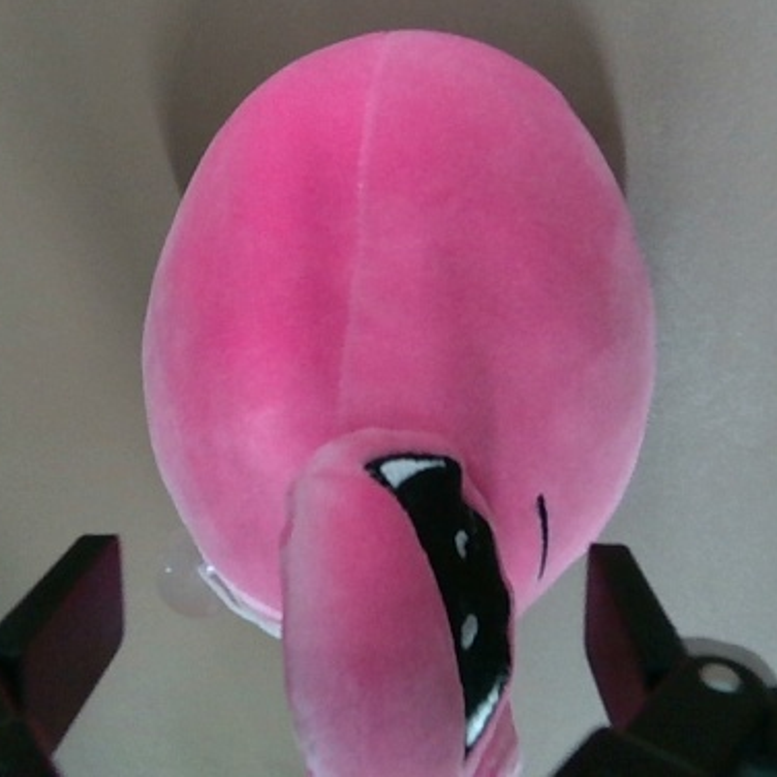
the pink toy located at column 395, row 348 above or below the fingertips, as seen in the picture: above
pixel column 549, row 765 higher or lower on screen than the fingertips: lower
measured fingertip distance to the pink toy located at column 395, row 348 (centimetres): 5.2
